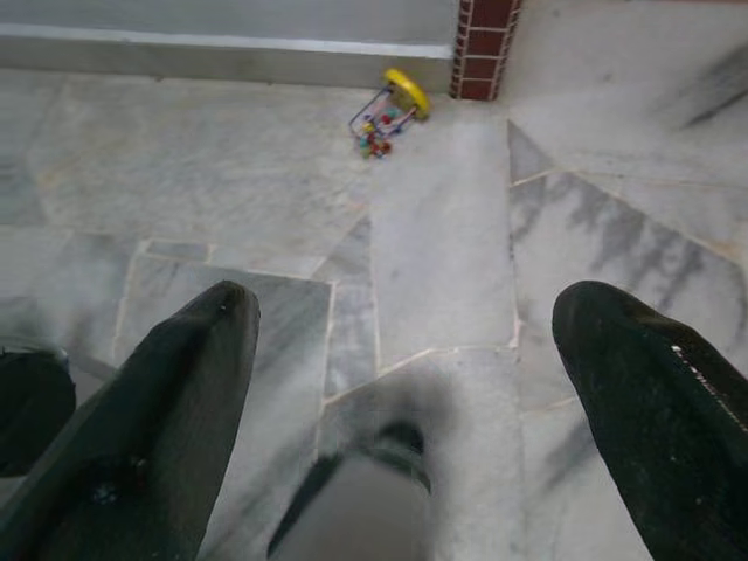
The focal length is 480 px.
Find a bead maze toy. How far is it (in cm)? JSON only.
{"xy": [401, 102], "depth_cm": 74.5}
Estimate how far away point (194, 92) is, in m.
0.821
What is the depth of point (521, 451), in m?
0.621
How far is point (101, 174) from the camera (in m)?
0.805
